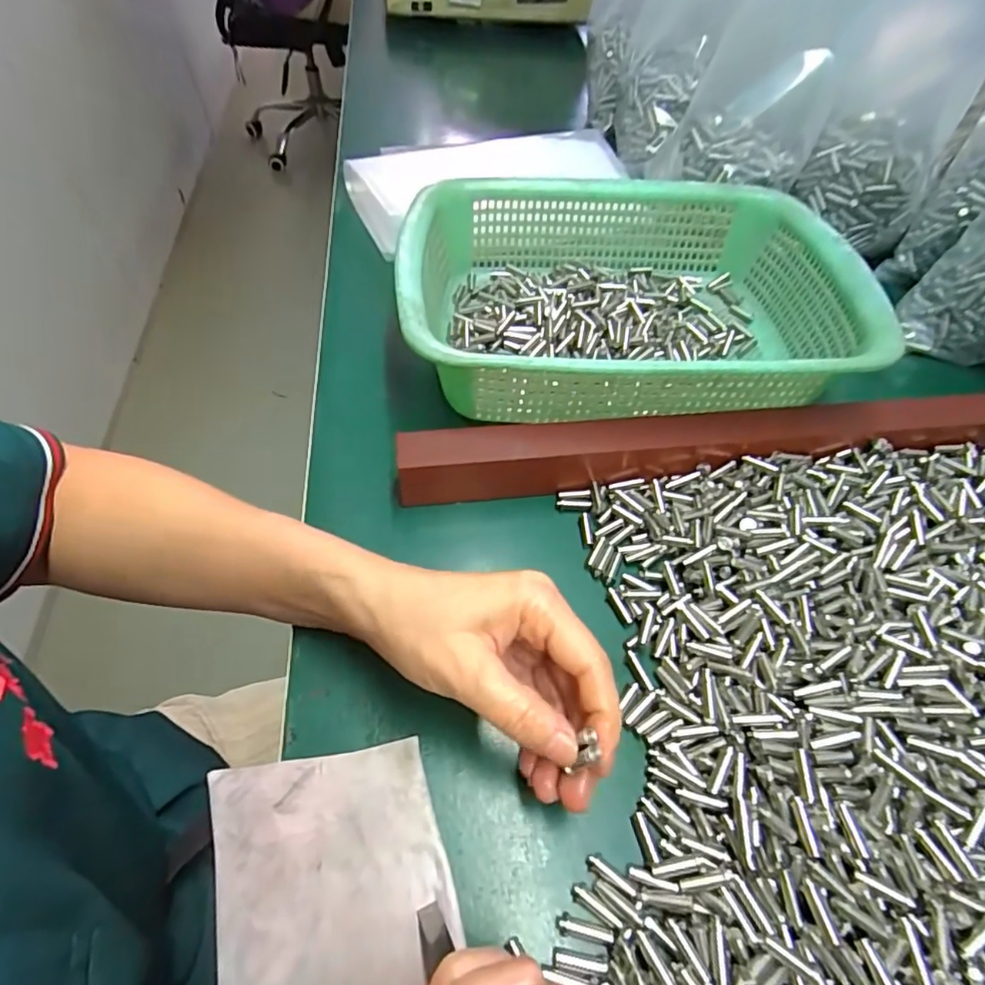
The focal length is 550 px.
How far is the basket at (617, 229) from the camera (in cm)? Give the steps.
Opposite edges: (395, 303), (891, 303)
Physical size ≈ 34.9 cm
Apparent size = 891 − 395 = 496 px
Depth = focal length × physical size / apparent size = 550 × 34.9 / 496 = 38.7 cm
